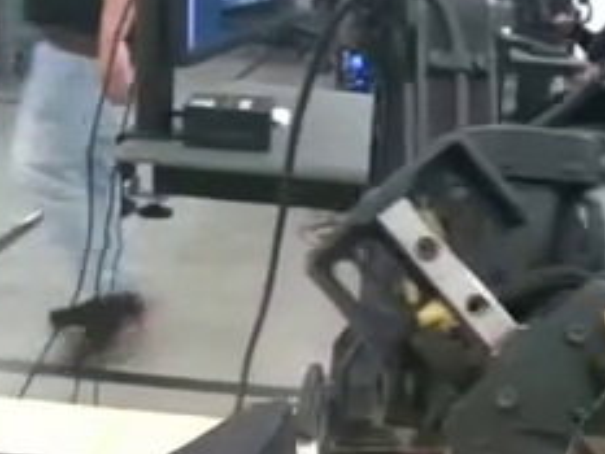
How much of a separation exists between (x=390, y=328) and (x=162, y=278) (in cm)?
304.0

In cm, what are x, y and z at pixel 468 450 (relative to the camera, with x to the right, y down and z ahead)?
(4.1, 5.5, 20.0)

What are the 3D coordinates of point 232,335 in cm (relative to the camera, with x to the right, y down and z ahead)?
(-21.6, 35.7, 278.2)

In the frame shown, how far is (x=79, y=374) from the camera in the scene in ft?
8.299

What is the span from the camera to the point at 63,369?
100.66 inches

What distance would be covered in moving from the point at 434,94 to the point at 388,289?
0.203 meters

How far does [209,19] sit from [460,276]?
0.885 meters

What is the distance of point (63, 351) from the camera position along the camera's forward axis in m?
2.662

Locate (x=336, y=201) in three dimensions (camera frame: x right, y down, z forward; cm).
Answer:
(4.6, -3.1, 105.8)

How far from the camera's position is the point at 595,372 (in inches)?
7.81

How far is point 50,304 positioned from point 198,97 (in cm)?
200.7

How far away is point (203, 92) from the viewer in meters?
1.128

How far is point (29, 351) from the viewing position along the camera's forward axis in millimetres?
2643

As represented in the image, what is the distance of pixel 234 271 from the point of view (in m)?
3.297

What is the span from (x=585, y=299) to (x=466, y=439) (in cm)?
4.6

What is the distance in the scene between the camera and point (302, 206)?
1075 mm

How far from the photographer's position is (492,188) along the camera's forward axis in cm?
23.4
